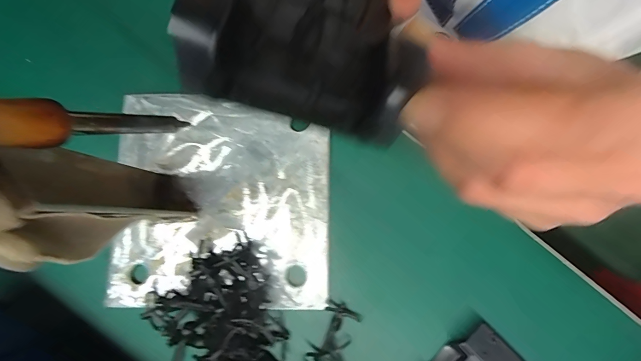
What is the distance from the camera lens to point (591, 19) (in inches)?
8.19

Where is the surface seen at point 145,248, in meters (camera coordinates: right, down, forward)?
(-0.158, 0.061, 0.297)

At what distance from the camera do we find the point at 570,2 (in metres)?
0.203

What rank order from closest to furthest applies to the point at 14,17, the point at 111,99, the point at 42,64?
the point at 14,17 < the point at 42,64 < the point at 111,99

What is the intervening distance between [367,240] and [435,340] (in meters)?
0.101

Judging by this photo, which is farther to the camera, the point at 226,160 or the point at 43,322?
the point at 43,322

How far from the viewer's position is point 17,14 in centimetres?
63.2

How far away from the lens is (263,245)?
0.965 ft

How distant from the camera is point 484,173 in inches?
4.76

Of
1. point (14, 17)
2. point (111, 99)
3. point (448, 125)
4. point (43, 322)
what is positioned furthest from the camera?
point (111, 99)

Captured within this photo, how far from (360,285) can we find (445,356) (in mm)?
91

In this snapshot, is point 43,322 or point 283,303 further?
point 43,322

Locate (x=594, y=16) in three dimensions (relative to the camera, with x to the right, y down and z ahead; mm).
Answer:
(171, -102, 206)

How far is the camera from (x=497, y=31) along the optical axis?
0.244 metres

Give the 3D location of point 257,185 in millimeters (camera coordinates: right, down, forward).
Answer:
(-58, 5, 303)

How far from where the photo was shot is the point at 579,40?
22.7 centimetres

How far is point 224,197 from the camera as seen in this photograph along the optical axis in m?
0.300

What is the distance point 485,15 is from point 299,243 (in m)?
0.230

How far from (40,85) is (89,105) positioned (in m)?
0.116

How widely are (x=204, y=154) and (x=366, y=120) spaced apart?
9.19 inches

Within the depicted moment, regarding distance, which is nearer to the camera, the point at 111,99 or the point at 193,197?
the point at 193,197

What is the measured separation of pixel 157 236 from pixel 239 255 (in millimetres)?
77

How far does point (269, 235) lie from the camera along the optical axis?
0.968 feet
